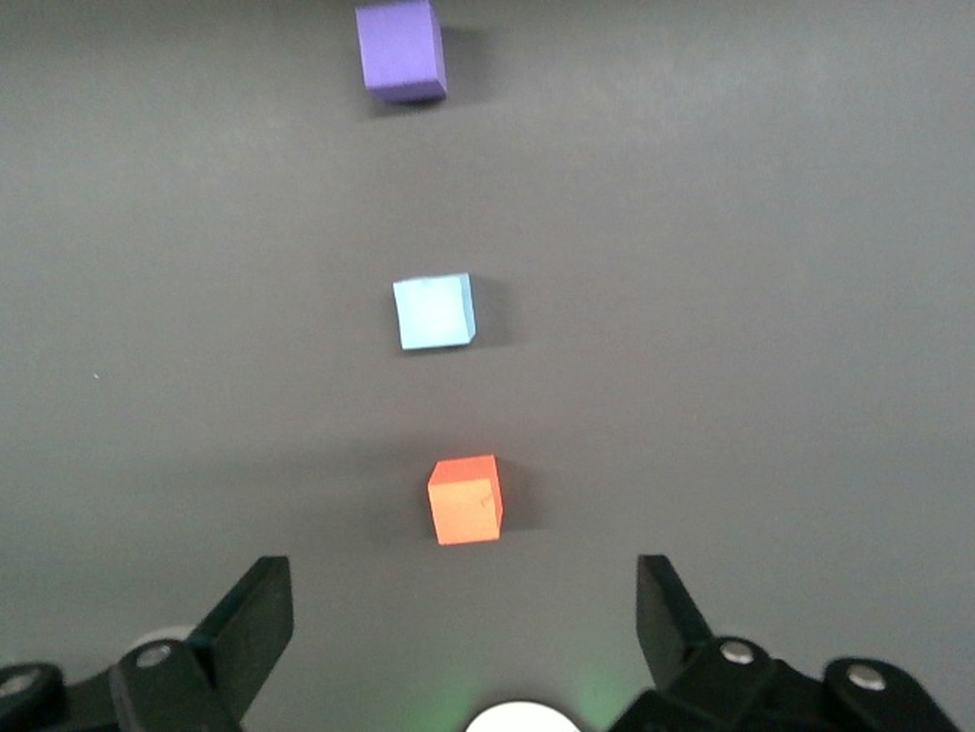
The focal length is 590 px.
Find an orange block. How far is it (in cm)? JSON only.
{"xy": [465, 500], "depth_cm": 55.9}
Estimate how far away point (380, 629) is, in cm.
66.0
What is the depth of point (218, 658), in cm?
11.5
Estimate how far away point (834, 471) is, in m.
0.584
